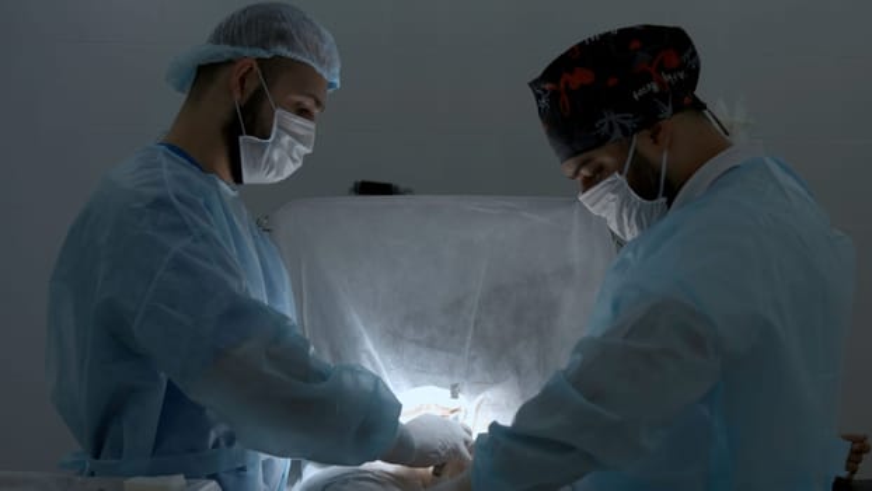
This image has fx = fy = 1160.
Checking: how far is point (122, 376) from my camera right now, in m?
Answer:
1.46 m
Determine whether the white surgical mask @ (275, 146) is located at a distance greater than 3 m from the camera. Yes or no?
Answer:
no
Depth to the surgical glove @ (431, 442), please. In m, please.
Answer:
1.62 m
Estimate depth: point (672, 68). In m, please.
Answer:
1.55 m
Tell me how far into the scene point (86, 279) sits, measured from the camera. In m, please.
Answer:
1.48 m
